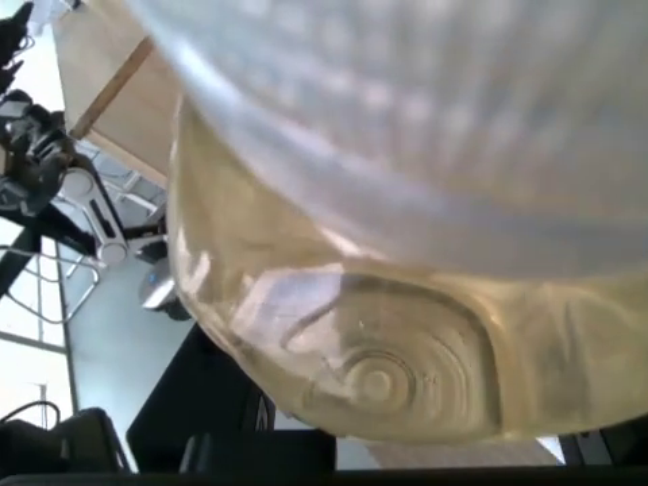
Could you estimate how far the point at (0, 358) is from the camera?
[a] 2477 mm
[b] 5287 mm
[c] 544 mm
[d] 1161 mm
a
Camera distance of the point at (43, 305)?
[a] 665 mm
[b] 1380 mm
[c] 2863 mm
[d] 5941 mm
c
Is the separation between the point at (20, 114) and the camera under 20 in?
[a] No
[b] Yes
a
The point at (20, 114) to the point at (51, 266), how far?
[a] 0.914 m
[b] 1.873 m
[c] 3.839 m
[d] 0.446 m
b
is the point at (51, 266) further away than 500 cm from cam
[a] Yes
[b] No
b
